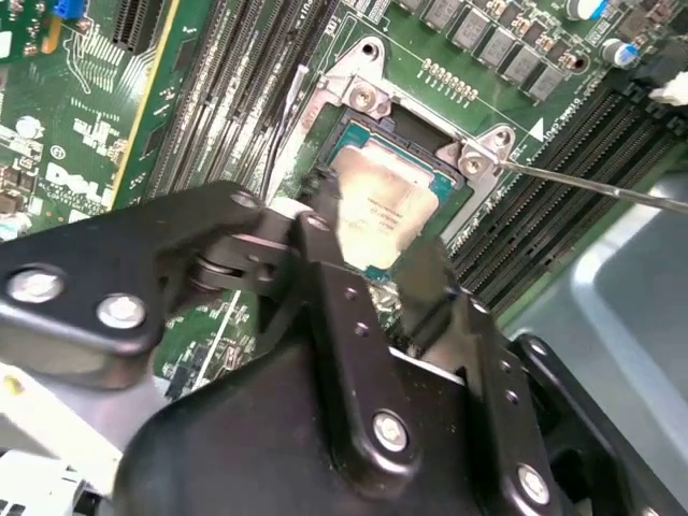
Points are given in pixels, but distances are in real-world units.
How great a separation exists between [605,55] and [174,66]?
135mm

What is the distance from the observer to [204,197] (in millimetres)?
103

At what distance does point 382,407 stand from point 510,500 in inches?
0.89

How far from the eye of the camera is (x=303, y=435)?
65 millimetres

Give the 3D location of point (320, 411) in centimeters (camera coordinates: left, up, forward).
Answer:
(0.4, -2.6, 7.0)

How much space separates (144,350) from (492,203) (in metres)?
0.143

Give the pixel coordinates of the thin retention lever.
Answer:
[602,188]

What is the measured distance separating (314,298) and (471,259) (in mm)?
109

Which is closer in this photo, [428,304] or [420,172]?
[428,304]

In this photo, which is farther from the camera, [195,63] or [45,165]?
[45,165]

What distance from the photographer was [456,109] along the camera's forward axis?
0.488 feet

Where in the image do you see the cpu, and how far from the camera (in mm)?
(382, 205), 160 mm

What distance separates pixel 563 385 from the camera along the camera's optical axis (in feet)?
0.356

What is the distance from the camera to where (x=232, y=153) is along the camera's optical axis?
6.14 inches

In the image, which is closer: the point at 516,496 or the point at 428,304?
the point at 516,496

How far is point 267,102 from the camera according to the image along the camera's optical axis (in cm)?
14.6

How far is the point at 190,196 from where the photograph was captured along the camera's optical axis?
101mm

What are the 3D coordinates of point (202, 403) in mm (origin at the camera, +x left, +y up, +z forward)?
(20, -22, 61)

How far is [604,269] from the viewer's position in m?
0.174
